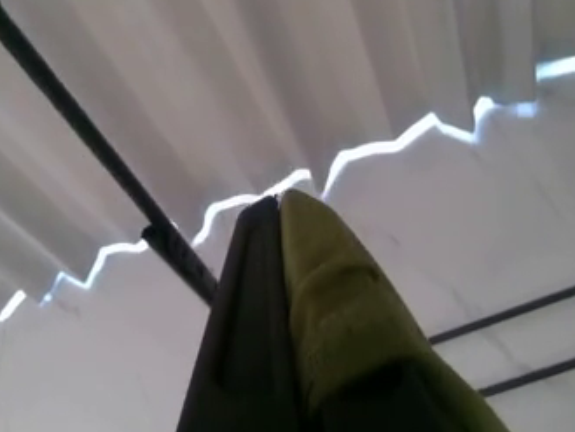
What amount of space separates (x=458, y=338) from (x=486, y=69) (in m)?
0.704

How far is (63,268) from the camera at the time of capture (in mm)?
1697

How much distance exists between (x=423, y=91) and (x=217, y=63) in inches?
22.54

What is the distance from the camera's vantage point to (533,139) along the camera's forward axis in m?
1.519

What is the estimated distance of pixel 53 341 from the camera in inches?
64.43

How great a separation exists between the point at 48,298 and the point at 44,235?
249 mm

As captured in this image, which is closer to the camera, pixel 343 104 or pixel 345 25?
pixel 345 25

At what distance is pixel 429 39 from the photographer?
55.78 inches

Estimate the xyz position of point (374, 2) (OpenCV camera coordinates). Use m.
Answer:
(0.197, -0.487, 1.326)

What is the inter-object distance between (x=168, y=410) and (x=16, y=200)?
70.9 centimetres

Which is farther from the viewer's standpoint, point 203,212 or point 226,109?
point 203,212

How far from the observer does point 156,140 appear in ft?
4.879

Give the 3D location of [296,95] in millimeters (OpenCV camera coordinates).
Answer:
(20, -308, 1464)

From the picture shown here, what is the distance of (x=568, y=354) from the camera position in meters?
1.182

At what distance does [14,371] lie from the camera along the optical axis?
1.620 m

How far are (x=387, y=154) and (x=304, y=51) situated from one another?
0.413 metres

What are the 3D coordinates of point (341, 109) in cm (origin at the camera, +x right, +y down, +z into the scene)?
(14.3, -28.6, 155.2)

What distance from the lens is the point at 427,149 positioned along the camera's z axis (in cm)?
161.1

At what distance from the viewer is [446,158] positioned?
1.570 metres

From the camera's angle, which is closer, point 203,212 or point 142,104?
point 142,104

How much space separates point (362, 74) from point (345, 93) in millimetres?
73
